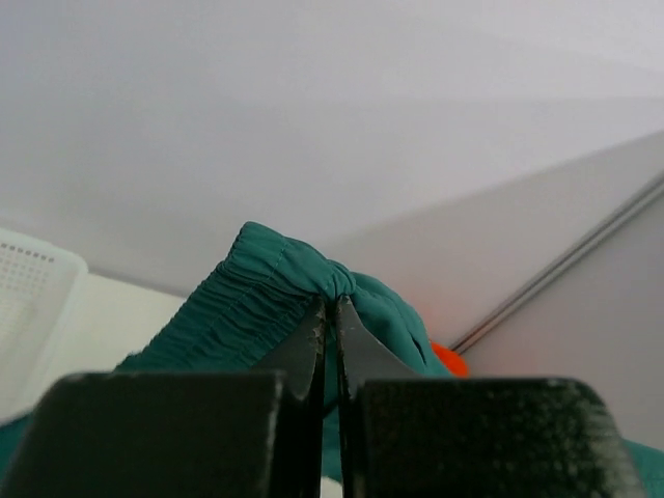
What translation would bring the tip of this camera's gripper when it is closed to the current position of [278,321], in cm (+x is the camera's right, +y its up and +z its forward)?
(-1.9, -0.9, 0.4)

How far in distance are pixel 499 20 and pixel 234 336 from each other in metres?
0.620

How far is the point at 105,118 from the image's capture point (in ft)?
1.902

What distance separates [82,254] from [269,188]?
1.199 ft

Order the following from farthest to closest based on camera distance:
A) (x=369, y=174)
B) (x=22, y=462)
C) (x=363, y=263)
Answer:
(x=363, y=263), (x=369, y=174), (x=22, y=462)

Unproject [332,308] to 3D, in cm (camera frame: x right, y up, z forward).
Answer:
(-0.1, -1.9, 13.5)

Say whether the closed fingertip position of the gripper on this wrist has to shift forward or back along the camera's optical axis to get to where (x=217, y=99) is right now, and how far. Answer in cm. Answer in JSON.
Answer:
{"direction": "forward", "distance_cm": 43.9}

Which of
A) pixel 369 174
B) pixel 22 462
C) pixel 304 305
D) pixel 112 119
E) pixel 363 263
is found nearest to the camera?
pixel 22 462

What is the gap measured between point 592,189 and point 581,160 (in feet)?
0.316

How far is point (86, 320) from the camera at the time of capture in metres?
0.691

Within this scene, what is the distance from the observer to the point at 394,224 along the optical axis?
0.816 m

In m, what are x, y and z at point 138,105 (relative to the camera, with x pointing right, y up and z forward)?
(-0.280, 0.209, 0.575)

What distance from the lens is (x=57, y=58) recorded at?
0.520m

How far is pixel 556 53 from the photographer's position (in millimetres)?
626

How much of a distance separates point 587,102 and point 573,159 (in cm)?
11.7

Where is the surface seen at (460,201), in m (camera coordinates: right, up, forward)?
(0.249, 0.099, 0.804)

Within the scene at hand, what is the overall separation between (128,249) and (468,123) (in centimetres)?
64.7

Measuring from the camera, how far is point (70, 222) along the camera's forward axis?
0.684 meters

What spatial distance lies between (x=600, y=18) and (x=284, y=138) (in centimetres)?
50.8

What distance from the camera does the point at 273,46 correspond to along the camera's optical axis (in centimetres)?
55.3

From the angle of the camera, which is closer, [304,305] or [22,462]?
[22,462]

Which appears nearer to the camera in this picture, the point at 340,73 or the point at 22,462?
the point at 22,462

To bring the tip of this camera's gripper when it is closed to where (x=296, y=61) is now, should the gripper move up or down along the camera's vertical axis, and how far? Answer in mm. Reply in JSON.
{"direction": "up", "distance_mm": 286}

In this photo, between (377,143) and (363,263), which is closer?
(377,143)

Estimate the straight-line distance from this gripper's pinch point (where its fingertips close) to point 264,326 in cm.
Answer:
2.8

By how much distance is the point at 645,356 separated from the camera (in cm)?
79.9

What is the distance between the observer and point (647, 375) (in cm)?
78.6
